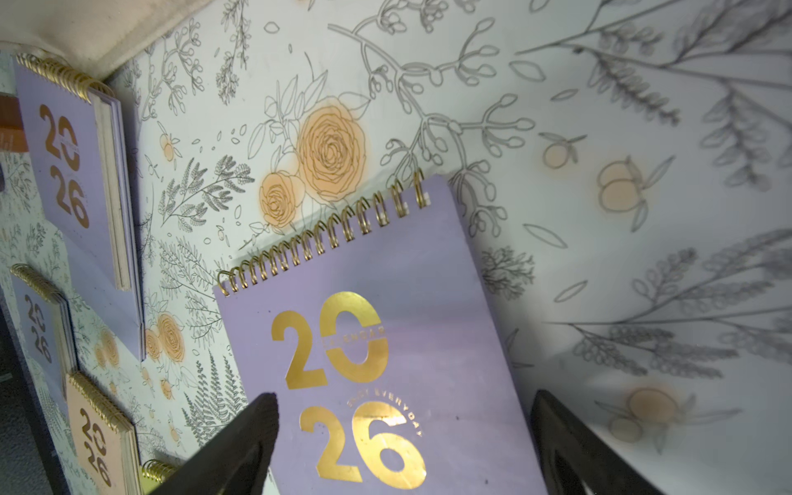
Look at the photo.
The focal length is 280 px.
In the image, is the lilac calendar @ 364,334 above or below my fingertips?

Above.

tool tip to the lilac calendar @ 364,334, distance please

31 millimeters.

